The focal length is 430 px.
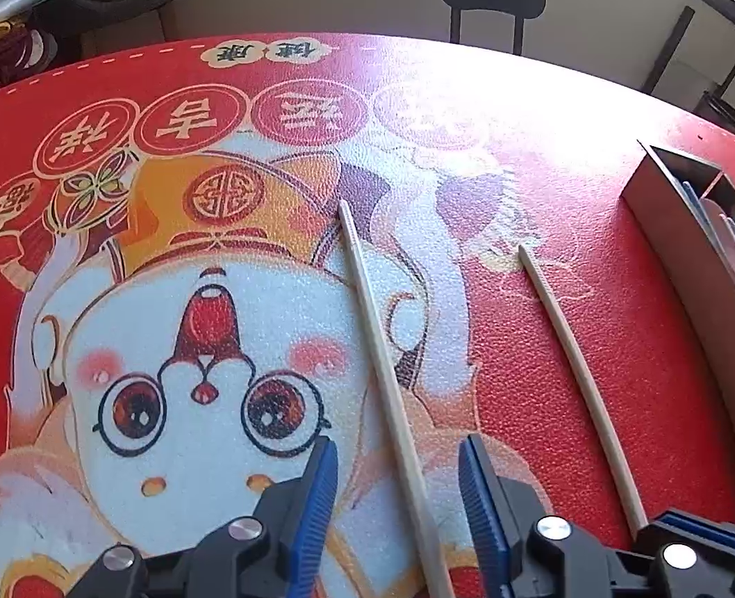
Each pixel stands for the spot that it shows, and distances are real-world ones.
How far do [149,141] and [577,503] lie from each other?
27.4cm

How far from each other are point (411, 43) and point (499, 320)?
0.284m

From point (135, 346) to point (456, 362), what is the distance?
0.120m

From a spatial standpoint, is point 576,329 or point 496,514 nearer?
point 496,514

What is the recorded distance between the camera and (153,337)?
0.477 ft

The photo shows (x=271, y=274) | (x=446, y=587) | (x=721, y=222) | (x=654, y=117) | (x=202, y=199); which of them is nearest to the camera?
(x=446, y=587)

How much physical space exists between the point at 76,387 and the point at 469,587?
0.153 metres

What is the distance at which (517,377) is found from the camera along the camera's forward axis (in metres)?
0.152

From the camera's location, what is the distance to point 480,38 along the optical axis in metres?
0.981

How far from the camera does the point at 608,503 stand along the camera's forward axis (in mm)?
126

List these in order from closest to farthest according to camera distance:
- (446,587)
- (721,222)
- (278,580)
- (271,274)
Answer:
(278,580) → (446,587) → (271,274) → (721,222)

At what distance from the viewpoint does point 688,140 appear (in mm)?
334

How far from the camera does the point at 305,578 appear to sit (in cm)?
7.2

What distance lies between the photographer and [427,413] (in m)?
0.141

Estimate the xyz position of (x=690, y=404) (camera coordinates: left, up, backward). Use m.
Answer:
(-0.150, -0.045, -0.153)

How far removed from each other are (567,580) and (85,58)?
3.238ft

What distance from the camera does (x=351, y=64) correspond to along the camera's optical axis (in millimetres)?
285

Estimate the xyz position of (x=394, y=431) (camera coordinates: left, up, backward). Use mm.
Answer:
(-9, -43, -134)

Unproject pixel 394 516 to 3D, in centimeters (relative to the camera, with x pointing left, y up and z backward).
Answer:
(-0.8, -6.7, -11.9)

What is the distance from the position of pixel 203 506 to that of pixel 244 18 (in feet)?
3.547

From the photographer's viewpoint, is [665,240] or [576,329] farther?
[665,240]

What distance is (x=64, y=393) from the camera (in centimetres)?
12.8

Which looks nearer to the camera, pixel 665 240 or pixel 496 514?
pixel 496 514
